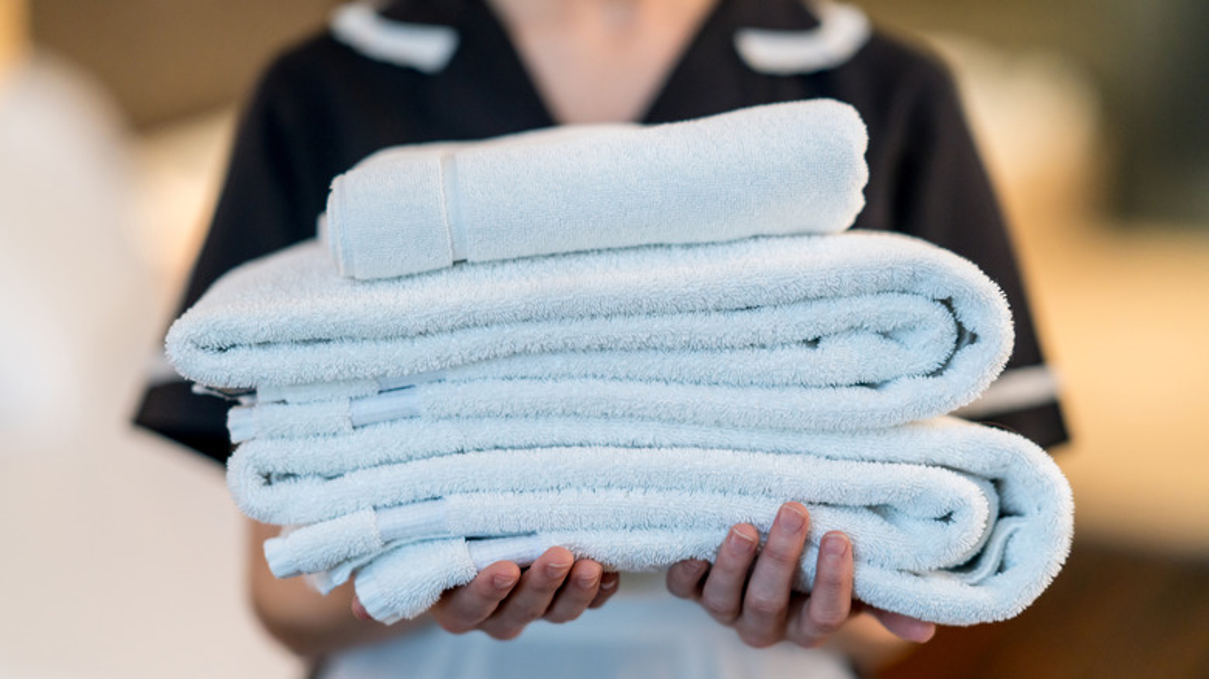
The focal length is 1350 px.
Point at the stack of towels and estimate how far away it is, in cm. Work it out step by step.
Location: (626, 368)
Endpoints: (168, 343), (1054, 467)
Span in the image = √((1054 − 168)² + (467 − 343)²) = 895 px
Actual span ≈ 40.0 cm
Depth = focal length × actual span ÷ span in the image = 1350 × 40.0 ÷ 895 = 60.3 cm
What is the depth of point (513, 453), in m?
0.61
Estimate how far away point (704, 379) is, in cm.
61.1
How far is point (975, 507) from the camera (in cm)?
60.3
